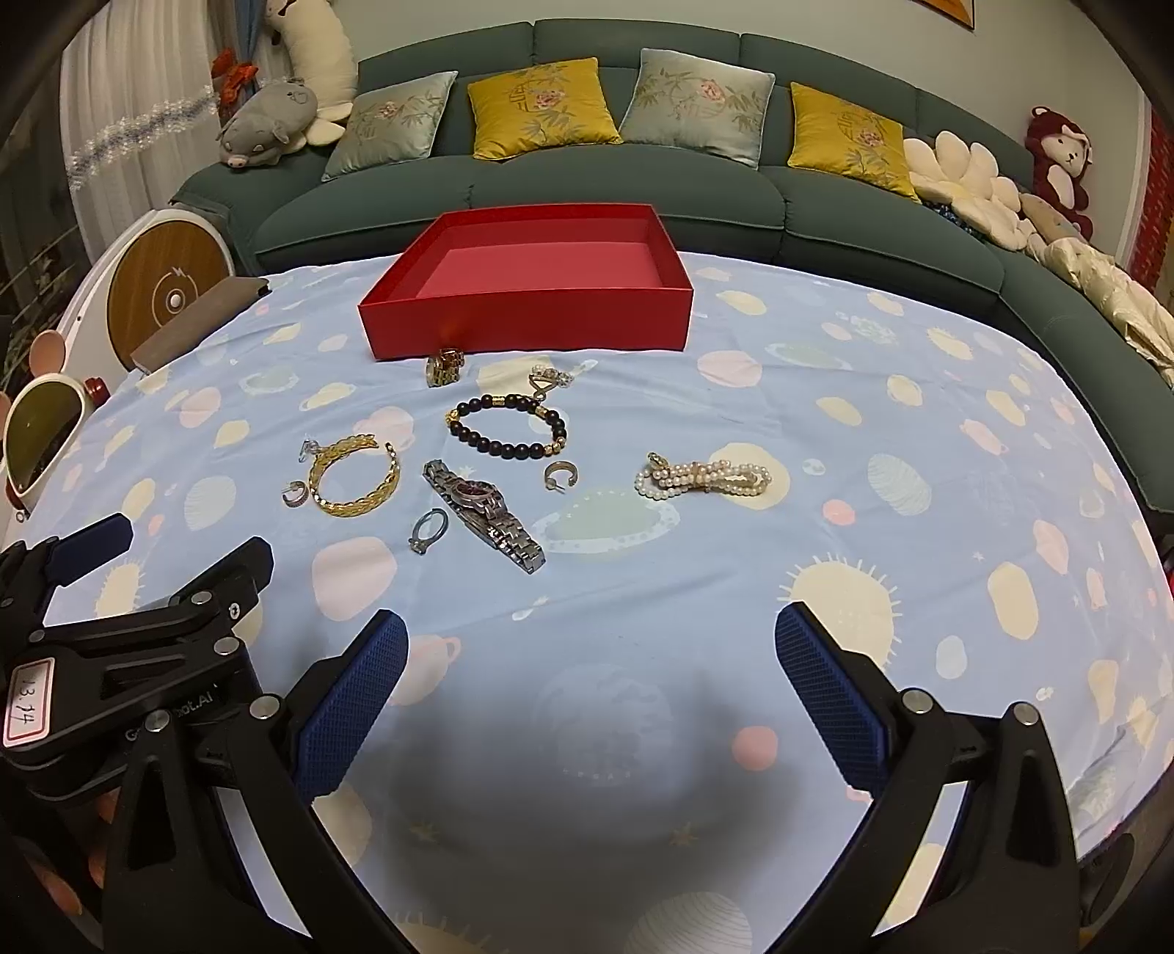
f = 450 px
<question>Let me know the depth of the long watch. In millimetres, please.</question>
<answer>223 mm.</answer>
<question>Grasp planning: width of the long watch (millimetres)?</question>
<answer>Around 23 mm across.</answer>
<question>I want to know how far the red box is from the camera. In millimetres, please.</question>
<answer>Maybe 406 mm.</answer>
<question>The long watch at pixel (475, 501) from the red box at pixel (569, 276), distance (millimetres)?</question>
<answer>278 mm or so.</answer>
